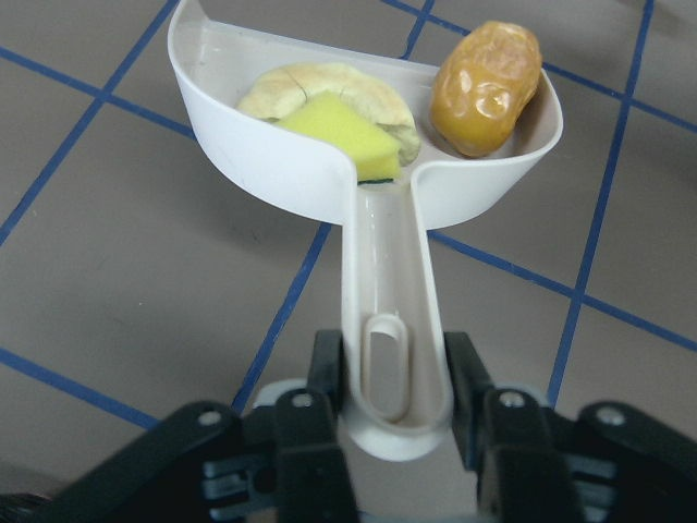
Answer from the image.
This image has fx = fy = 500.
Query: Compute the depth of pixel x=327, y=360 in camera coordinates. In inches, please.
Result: 5.3 in.
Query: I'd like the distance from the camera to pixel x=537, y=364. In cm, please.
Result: 44.4 cm.
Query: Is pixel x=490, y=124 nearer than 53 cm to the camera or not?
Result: Yes.
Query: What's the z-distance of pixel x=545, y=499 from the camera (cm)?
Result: 8.0 cm.
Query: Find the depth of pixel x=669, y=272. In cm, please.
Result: 49.7 cm.
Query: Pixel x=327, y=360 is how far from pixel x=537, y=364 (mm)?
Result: 359 mm.
